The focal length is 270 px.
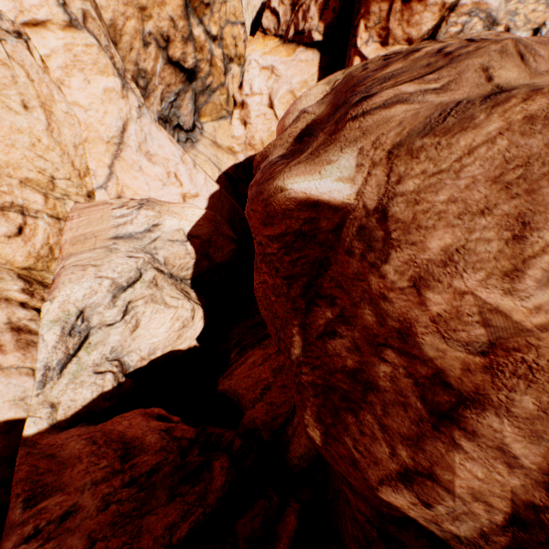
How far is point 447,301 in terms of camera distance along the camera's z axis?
359cm

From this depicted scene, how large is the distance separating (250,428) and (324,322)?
31.3 ft

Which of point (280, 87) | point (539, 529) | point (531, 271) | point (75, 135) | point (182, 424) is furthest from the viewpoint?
point (280, 87)

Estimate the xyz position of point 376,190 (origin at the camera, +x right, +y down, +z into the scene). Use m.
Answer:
(1.61, -1.32, 4.34)

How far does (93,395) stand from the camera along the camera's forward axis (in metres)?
9.18

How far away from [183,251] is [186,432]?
287 inches

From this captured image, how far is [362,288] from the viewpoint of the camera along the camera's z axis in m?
4.43

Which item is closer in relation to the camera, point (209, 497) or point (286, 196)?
point (286, 196)

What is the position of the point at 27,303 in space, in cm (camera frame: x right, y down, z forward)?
(-921, 107, 1022)

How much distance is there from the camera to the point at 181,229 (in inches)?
491

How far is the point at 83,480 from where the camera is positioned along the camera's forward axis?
6.57 m

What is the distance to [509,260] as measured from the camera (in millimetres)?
3391

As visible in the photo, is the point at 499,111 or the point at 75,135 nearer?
the point at 499,111

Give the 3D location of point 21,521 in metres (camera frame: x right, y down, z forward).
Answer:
(-5.69, 5.55, 6.16)

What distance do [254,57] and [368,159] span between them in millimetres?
24953

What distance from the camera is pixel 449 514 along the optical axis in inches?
175

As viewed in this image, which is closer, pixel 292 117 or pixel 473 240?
pixel 473 240

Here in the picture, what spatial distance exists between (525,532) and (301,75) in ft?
93.3

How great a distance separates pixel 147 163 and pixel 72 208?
5.01m

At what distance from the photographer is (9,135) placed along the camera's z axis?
10664 millimetres

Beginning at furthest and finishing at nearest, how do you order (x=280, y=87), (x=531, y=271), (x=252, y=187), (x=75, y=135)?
(x=280, y=87)
(x=75, y=135)
(x=252, y=187)
(x=531, y=271)

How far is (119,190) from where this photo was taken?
47.5 feet

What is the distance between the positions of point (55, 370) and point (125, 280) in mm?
3504
